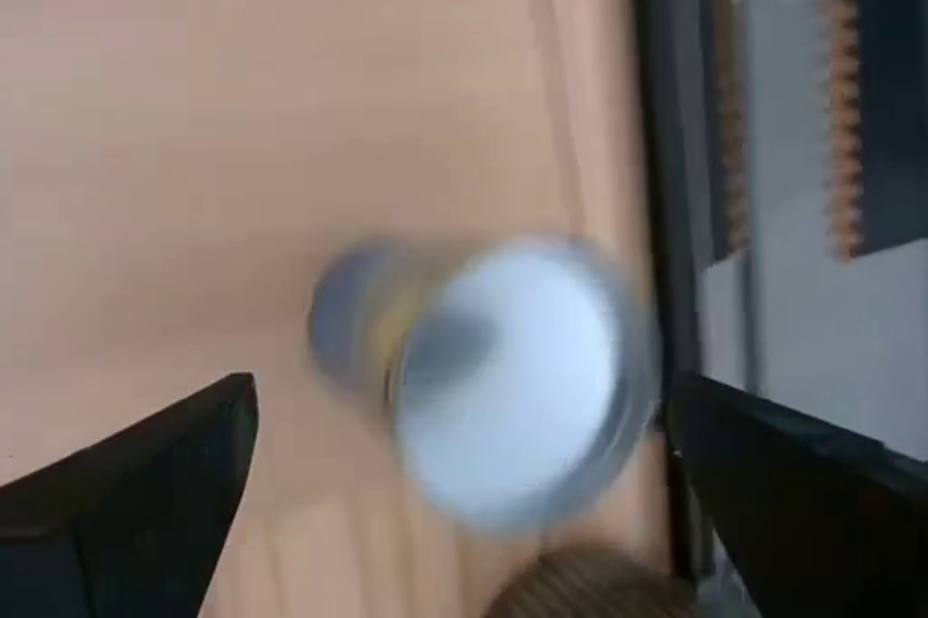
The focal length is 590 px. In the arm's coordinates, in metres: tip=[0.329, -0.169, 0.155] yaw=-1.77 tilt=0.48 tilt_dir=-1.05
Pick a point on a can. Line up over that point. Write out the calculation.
Can: at (487, 341)
Where the gripper would land: (406, 364)
Offset right in the image ≈ 0.022 m
Offset up in the image ≈ 0.004 m
Image right, in the arm's axes = (cos(yaw), sin(yaw)) = (cos(-1.77), sin(-1.77)) = (-0.198, -0.980)
Image up, in the arm's axes = (-sin(yaw), cos(yaw)) = (0.980, -0.198)
Move = offset right · image right + offset up · image up = 0.022 · (-0.198, -0.980) + 0.004 · (0.980, -0.198) = (0.000, -0.022) m
Goal = tip + move = (0.329, -0.169) + (0.000, -0.022) = (0.329, -0.191) m
Distance to move = √(0.000² + (-0.022)²) = 0.022 m
Lined up already (within 0.02 m)? 0.022 ≥ 0.02, so no
